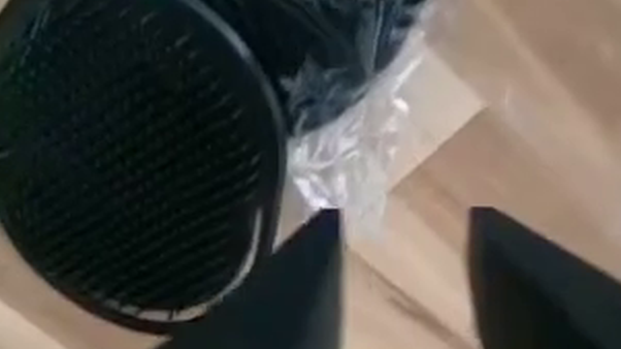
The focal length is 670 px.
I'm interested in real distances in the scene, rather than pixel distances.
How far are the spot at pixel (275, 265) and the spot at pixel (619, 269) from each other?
11 cm.
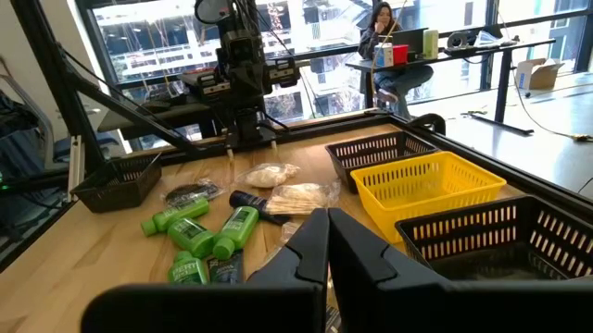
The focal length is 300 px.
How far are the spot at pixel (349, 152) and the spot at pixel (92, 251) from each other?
43 cm.
